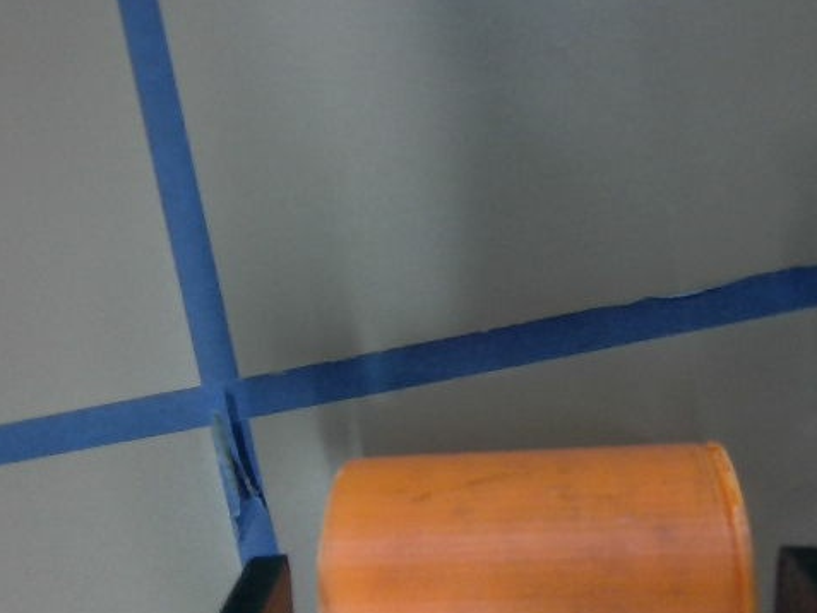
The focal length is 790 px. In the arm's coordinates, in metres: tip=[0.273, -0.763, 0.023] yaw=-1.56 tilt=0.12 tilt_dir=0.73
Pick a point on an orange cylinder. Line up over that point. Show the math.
Orange cylinder: at (598, 523)
Where the gripper would land: (527, 570)
Error right in the picture ~ 0.014 m
Error up in the picture ~ 0.013 m
Picture right, in the arm's axes = (cos(yaw), sin(yaw)) = (cos(-1.56), sin(-1.56)) = (0.011, -1.000)
Picture up, in the arm's axes = (-sin(yaw), cos(yaw)) = (1.000, 0.011)
Move = error right * picture right + error up * picture up = 0.014 * (0.011, -1.000) + 0.013 * (1.000, 0.011) = (0.013, -0.014) m
Goal = tip + move = (0.273, -0.763) + (0.013, -0.014) = (0.286, -0.777) m
Length of the move = sqrt(0.013**2 + (-0.014)**2) = 0.019 m
Lined up already (within 0.02 m)? 0.019 < 0.02, so yes
